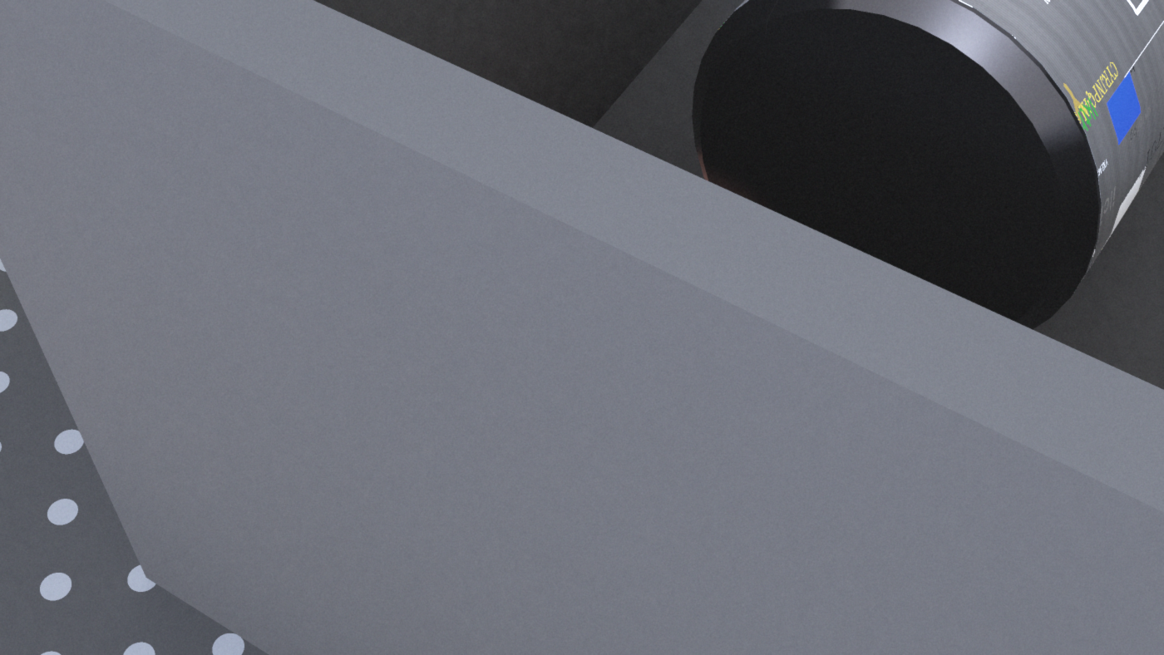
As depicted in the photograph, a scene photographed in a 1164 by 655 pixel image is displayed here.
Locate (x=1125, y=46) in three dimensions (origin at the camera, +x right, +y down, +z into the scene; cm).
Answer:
(8.7, -4.5, 24.9)

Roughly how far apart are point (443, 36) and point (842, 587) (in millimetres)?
164

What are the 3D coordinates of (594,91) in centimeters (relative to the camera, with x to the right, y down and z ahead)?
(0.3, -5.6, 37.2)

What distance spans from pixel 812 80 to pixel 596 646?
101mm

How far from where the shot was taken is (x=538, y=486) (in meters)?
0.185

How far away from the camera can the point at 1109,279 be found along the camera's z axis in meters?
0.354

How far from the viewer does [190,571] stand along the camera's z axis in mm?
290

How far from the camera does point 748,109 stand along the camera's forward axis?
266 mm

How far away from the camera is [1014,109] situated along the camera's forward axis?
0.236 m

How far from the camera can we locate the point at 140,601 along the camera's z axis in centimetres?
30.7

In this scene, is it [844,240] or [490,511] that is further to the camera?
[844,240]

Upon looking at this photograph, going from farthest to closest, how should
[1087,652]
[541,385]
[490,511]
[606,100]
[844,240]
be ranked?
[606,100], [844,240], [490,511], [541,385], [1087,652]

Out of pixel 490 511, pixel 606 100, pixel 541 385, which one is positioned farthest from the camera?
pixel 606 100

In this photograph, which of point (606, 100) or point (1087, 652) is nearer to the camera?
point (1087, 652)

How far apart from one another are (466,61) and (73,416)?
0.335 ft

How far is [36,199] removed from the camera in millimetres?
207

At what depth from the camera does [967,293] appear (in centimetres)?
26.3

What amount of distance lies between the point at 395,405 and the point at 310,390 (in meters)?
0.016

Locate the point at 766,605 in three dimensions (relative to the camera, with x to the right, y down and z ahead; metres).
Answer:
(0.021, 0.031, 0.175)

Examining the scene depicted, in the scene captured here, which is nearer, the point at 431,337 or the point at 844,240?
the point at 431,337

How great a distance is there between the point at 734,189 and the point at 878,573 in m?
0.132

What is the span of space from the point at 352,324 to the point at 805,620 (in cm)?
6.2

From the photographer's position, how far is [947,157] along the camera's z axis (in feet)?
0.815
